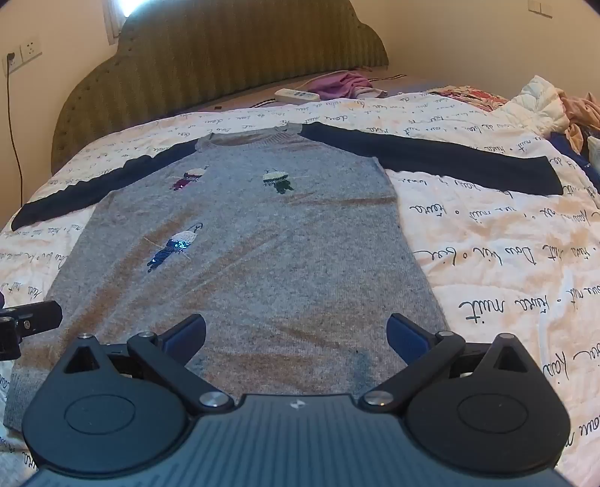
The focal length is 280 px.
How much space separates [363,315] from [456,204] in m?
0.20

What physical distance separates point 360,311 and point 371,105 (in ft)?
1.90

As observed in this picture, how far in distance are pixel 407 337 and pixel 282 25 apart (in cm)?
147.2

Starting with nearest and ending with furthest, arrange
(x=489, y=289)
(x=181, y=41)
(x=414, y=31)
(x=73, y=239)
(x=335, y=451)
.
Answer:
(x=335, y=451)
(x=489, y=289)
(x=73, y=239)
(x=181, y=41)
(x=414, y=31)

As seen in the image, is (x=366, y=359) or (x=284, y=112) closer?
(x=366, y=359)

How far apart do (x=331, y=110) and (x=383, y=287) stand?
495 millimetres

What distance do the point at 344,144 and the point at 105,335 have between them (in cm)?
41.2

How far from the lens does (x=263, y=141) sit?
45.2cm

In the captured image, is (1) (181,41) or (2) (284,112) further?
(1) (181,41)

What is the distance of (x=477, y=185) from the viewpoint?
31.5 cm

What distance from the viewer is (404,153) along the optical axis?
39.1cm

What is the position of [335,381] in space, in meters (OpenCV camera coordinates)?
(0.024, 0.083, 0.162)

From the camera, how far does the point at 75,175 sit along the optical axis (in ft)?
1.69

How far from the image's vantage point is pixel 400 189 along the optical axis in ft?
1.05

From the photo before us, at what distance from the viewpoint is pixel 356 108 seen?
57.0 centimetres

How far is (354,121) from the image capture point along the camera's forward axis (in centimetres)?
50.6

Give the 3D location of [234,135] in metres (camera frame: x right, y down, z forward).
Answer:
(-0.122, -0.219, 0.486)

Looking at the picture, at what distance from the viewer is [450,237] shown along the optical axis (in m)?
0.26

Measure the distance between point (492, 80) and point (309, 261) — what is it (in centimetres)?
186.6

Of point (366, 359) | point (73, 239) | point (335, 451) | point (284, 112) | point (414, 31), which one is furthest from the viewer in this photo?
point (414, 31)

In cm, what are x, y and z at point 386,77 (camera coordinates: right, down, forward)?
(47.6, -93.3, 123.2)

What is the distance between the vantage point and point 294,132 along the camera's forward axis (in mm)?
473

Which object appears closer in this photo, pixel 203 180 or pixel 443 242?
pixel 443 242
